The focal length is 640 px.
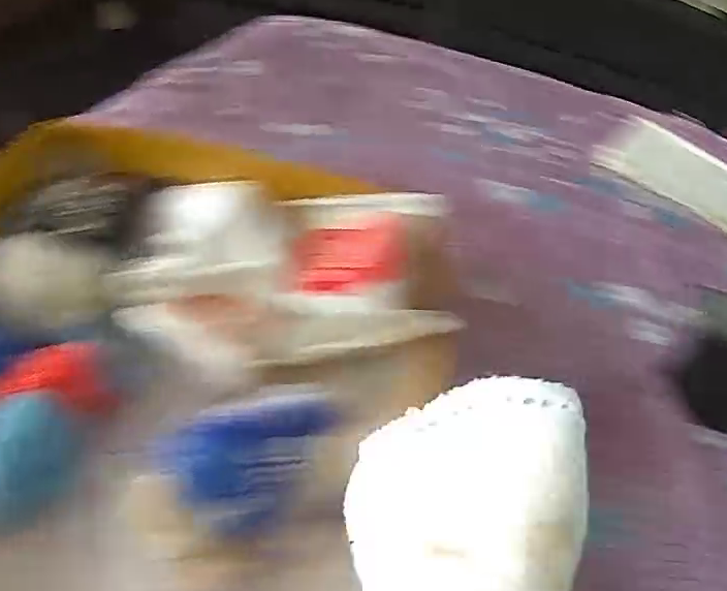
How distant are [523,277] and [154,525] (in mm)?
265

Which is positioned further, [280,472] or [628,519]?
[628,519]

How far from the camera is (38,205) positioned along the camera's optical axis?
10.58 inches

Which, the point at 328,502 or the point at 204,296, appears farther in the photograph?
the point at 204,296

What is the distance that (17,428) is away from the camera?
0.619 ft

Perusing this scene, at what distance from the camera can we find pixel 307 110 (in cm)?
51.6

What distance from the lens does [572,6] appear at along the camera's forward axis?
56.02 inches

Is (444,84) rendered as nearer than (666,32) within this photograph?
Yes

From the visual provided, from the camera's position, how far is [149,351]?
24.9cm

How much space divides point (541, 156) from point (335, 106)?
18.4cm

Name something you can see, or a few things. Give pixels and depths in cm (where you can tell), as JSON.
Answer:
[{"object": "white sock", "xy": [472, 540]}, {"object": "purple flowered bedspread", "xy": [717, 540], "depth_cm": 23.9}]

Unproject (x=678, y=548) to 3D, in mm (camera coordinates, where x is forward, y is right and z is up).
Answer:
(234, 136, -106)

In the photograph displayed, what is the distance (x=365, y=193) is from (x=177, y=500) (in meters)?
0.194

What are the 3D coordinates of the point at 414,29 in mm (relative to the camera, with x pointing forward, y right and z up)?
(1472, 105, 660)

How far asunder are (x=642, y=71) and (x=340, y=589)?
62.11 inches

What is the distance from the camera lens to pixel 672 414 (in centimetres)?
30.3

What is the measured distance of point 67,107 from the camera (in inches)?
47.14

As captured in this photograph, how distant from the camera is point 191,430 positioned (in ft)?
0.649
